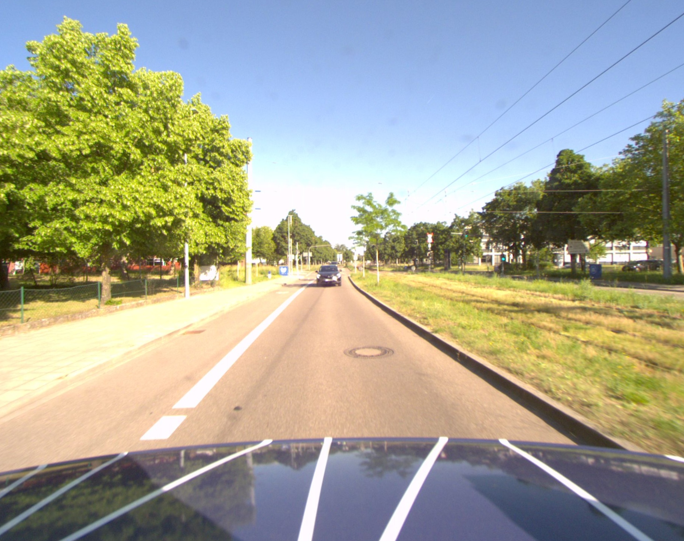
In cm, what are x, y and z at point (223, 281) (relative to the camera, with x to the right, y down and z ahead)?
(-875, 76, 2457)

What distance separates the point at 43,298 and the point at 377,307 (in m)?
14.8

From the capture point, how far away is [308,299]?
16582 mm

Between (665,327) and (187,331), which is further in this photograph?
(665,327)

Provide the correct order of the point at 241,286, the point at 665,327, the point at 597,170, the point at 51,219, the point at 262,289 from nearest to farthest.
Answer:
the point at 665,327 < the point at 51,219 < the point at 262,289 < the point at 241,286 < the point at 597,170

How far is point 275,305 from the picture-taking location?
14448 millimetres

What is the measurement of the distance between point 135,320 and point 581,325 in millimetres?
12520

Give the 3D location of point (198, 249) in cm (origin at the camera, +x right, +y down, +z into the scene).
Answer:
(-709, -102, 1646)

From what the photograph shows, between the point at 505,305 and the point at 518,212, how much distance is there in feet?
140

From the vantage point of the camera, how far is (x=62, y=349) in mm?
6643

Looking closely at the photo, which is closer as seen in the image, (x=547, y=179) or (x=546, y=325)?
(x=546, y=325)

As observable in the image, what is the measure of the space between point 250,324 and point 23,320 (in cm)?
624

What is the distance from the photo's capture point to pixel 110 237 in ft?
36.7

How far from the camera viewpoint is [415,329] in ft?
27.9

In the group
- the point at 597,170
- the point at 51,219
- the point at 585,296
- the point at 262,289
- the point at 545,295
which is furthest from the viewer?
the point at 597,170

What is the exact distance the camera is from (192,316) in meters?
10.9

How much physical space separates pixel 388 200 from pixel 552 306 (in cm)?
1060

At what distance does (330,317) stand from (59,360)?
23.9 feet

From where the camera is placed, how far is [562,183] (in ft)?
124

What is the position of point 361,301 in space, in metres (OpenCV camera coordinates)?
(0.89, 1.44, 16.37)

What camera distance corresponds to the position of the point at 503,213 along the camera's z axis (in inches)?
1933

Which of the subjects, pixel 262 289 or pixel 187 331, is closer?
pixel 187 331

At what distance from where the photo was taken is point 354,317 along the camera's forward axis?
11368 millimetres
